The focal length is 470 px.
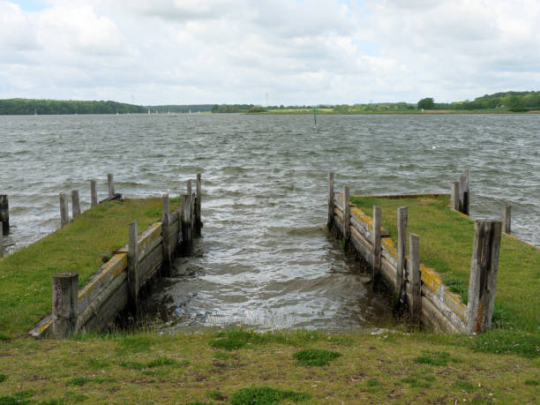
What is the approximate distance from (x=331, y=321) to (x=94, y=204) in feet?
38.7

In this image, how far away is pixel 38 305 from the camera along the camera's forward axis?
904 cm

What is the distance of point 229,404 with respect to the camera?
5.59m

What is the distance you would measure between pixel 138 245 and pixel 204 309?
250 centimetres

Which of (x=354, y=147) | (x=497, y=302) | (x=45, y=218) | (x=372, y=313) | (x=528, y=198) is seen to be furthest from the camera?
(x=354, y=147)

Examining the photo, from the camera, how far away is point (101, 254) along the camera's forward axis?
485 inches

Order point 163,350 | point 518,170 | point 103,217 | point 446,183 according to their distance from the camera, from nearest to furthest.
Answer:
point 163,350, point 103,217, point 446,183, point 518,170

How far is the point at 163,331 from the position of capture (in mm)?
10961

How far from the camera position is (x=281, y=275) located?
15.1m

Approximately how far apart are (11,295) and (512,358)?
30.4 ft

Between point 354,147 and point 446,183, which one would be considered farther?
point 354,147

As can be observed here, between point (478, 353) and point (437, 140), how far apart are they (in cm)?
6627

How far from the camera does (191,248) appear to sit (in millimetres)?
17859

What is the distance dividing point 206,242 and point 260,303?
22.2 feet

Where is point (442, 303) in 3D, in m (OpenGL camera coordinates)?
(3.51, -2.05, -9.50)

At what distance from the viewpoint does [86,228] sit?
1532 cm

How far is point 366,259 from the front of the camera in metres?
14.9

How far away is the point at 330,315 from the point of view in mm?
12039

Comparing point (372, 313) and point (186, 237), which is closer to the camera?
point (372, 313)

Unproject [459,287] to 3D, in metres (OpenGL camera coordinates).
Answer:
(3.85, -1.72, -9.48)

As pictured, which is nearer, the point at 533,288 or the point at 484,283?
the point at 484,283

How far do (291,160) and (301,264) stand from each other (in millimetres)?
30126

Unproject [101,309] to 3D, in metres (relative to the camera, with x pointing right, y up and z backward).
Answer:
(-3.70, -2.34, -10.21)
